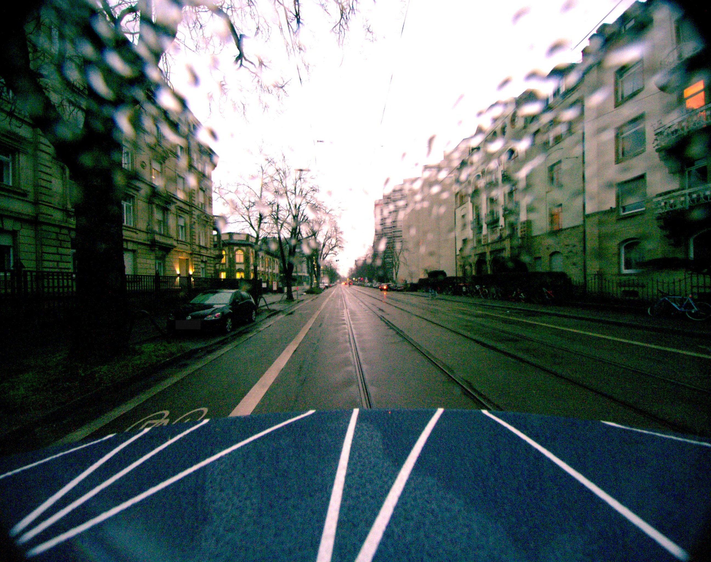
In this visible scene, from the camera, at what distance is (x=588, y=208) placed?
56.6ft

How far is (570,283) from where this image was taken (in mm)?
18818

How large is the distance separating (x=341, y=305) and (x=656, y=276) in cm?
1810

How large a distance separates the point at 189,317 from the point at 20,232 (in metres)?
11.6

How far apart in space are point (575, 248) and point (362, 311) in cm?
1714

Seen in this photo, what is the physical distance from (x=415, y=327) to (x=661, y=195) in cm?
1585

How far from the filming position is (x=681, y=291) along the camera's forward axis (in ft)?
41.1

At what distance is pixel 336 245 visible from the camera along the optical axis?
4979 centimetres

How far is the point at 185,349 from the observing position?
682cm

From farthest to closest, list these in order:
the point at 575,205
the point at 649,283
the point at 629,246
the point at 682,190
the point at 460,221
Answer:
the point at 460,221
the point at 575,205
the point at 629,246
the point at 649,283
the point at 682,190

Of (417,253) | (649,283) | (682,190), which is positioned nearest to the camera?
(682,190)

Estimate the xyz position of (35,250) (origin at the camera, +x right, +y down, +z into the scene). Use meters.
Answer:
(-15.41, -1.61, 11.96)

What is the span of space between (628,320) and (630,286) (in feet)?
28.6

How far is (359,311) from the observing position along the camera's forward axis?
13842 mm

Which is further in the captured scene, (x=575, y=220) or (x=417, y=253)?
(x=417, y=253)

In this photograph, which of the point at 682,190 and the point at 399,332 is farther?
the point at 682,190

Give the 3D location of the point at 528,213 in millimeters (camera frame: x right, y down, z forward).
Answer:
(15404, -6254, 22408)

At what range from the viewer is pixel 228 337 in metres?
8.34

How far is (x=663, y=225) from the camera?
1254 centimetres

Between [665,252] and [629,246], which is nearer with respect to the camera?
[665,252]

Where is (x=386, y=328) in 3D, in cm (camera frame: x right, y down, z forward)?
(106, 160, 903)

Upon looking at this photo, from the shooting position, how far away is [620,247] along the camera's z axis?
15.6m

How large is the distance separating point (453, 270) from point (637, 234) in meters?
28.5
